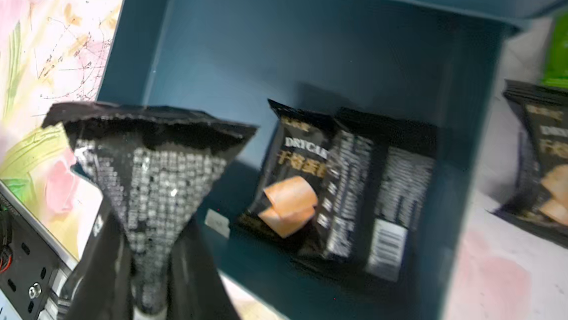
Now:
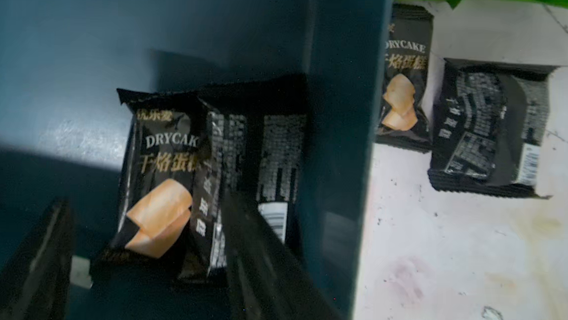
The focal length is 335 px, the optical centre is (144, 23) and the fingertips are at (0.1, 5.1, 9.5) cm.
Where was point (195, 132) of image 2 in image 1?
[327, 147]
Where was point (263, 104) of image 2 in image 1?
[389, 135]
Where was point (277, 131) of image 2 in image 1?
[401, 163]
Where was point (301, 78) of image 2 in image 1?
[433, 128]
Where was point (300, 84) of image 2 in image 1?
[430, 131]
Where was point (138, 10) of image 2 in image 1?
[288, 47]
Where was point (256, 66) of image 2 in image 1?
[389, 110]
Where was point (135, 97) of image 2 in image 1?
[282, 107]
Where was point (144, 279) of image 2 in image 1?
[270, 248]
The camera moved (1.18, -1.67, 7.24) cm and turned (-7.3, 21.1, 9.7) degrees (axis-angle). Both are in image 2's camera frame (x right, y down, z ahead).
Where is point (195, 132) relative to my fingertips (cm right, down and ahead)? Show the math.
Match in image 1: (327, 147)
Lens distortion: small
Corrected for the turn = (327, 147) rotated by (7.3, -21.1, -9.7) degrees = (197, 71)
Disparity in y = 71 − 132 = -61 px
Pixels from centre = 71 − 23 = 48 px
Depth = (focal length × move down − pixels from centre × move ahead) ÷ disparity = (335 × (-1.67) − 48 × 7.24) ÷ (-61) = (-559.45 − 347.52) ÷ (-61) = -906.97 ÷ (-61) = 14.9 cm
Right of the camera ≈ 2.3 cm
Down from the camera ≈ 4.5 cm
Offset = (right, down, depth) − fingertips = (2.3, 4.5, 14.9) − (0.1, 5.1, 9.5) = (2.2, -0.6, 5.4) cm
Between the fingers? no
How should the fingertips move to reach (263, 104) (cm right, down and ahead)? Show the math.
Match in image 1: (389, 135)
Lens distortion: small
Corrected for the turn = (389, 135) rotated by (7.3, -21.1, -9.7) degrees = (240, 49)
Disparity in y = 49 − 104 = -55 px
Pixels from centre = 49 − 23 = 26 px
Depth = (focal length × move down − pixels from centre × move ahead) ÷ disparity = (335 × (-1.67) − 26 × 7.24) ÷ (-55) = (-559.45 − 188.24) ÷ (-55) = -747.69 ÷ (-55) = 13.6 cm
Right of the camera ≈ 4.8 cm
Down from the camera ≈ 3.1 cm
Offset = (right, down, depth) − fingertips = (4.8, 3.1, 13.6) − (0.1, 5.1, 9.5) = (4.7, -2.0, 4.1) cm
Between the fingers? no
